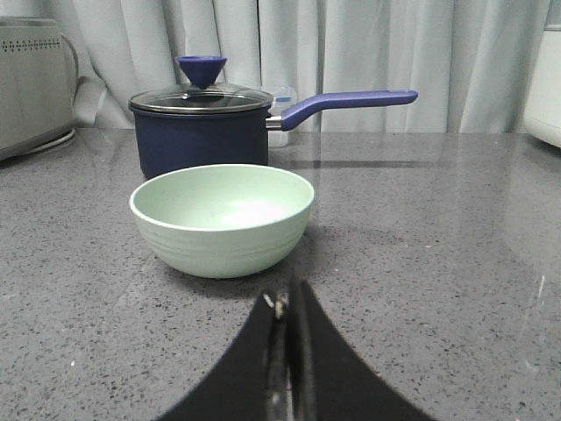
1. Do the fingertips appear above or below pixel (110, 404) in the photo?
above
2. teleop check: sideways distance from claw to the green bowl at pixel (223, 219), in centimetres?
left by 5.3 centimetres
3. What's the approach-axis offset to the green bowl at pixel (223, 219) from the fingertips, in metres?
approx. 0.252 metres
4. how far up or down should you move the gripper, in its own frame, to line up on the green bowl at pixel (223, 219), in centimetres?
down by 7.8 centimetres
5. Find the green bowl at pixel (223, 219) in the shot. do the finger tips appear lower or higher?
lower
